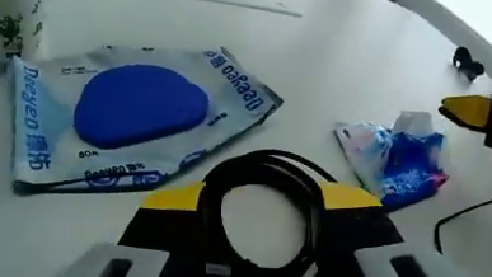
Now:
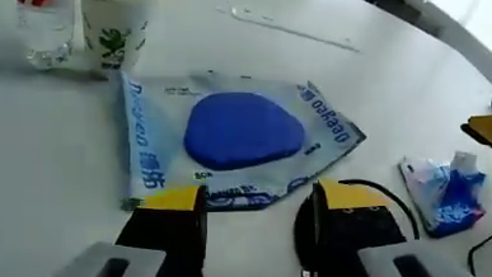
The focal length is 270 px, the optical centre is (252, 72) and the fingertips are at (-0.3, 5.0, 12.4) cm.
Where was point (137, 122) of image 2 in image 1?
[27, 105]
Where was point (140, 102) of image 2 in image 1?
[34, 85]
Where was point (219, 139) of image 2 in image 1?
[109, 115]
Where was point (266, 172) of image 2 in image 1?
[159, 147]
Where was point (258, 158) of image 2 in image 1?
[150, 132]
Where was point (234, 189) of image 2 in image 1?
[118, 168]
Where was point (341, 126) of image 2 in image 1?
[254, 91]
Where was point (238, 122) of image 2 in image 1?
[131, 96]
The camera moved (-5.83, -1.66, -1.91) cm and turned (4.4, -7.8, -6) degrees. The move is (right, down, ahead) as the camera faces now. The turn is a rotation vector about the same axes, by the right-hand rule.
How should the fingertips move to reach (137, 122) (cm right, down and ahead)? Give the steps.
In image 1: (27, 105)
Lens distortion: too large to triangulate
Estimated depth ≈ 17.8 cm
Right of the camera ≈ -8.2 cm
Down from the camera ≈ 3.6 cm
Offset = (right, down, depth) - fingertips = (-8.2, 3.6, 17.8) - (-0.3, 5.0, 12.4) = (-7.9, -1.4, 5.4) cm
Between the fingers? no
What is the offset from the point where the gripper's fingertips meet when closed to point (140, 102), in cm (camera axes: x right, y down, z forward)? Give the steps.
In image 1: (34, 85)
Lens distortion: too large to triangulate
Estimated depth ≈ 19.9 cm
Right of the camera ≈ -8.9 cm
Down from the camera ≈ 2.4 cm
Offset = (right, down, depth) - fingertips = (-8.9, 2.4, 19.9) - (-0.3, 5.0, 12.4) = (-8.6, -2.6, 7.5) cm
Between the fingers? no
